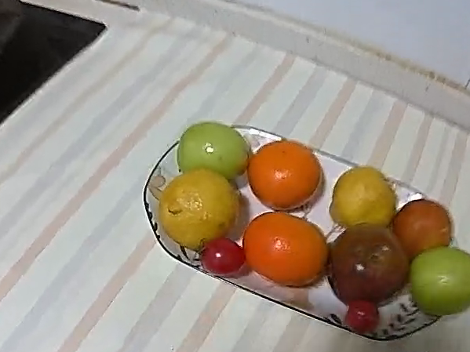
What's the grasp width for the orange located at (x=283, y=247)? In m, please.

0.06

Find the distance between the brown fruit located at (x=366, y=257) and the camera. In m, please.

0.34

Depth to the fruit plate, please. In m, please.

0.36

